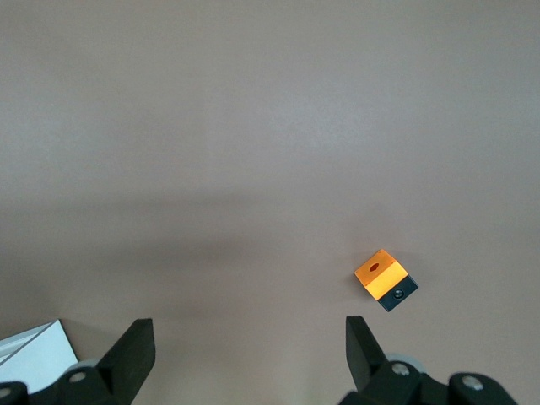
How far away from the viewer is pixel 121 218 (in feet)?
1.996

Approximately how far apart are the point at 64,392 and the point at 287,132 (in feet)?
1.732

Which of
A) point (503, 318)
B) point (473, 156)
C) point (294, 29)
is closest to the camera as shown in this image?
point (294, 29)

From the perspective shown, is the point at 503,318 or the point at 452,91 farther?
the point at 503,318

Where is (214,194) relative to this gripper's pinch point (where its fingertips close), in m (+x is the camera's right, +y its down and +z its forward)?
(-0.095, -0.077, 0.438)

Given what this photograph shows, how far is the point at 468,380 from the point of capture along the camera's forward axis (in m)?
0.096

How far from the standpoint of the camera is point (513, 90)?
0.572 metres

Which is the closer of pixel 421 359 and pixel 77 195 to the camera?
pixel 77 195

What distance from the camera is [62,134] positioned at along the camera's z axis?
1.910 ft

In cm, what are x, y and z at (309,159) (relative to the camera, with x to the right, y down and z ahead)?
(6.7, -7.9, 59.2)

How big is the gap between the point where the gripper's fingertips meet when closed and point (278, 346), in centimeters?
54.0

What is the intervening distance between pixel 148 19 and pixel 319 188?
1.359ft

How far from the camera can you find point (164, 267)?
2.049 feet

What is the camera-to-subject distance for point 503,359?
660mm

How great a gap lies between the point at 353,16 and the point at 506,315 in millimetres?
641

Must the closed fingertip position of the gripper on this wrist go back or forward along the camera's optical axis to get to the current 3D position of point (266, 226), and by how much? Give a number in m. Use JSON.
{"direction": "forward", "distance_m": 0.448}

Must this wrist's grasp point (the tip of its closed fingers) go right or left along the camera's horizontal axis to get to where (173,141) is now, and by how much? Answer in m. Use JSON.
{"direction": "left", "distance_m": 0.167}

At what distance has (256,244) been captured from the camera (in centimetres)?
61.8

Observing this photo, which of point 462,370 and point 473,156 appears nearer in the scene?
point 473,156

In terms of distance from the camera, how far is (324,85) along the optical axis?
570 millimetres

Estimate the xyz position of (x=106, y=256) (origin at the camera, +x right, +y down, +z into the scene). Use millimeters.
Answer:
(-316, 102, 620)

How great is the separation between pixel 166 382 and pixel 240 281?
0.890 feet

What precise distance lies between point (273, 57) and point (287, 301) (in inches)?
17.72

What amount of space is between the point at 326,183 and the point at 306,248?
12.8cm

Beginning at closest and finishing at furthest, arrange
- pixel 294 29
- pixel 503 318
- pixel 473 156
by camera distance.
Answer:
pixel 294 29 < pixel 473 156 < pixel 503 318

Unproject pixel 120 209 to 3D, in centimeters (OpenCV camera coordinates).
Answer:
(-28.3, 1.1, 60.6)

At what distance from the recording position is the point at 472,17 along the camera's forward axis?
0.551 m
